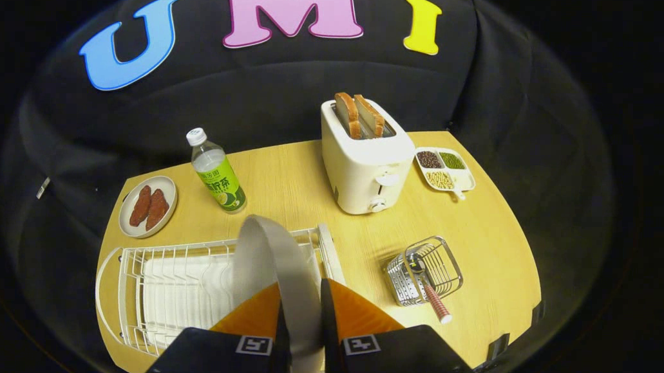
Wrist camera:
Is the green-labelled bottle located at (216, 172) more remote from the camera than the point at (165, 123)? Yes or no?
No.

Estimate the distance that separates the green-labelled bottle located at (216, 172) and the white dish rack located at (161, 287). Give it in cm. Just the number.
27.9

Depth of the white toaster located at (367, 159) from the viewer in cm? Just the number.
29.3

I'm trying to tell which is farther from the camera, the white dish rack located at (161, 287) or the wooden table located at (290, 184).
wooden table

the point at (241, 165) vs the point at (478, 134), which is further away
point at (478, 134)

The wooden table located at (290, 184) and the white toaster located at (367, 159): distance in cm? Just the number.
22.4

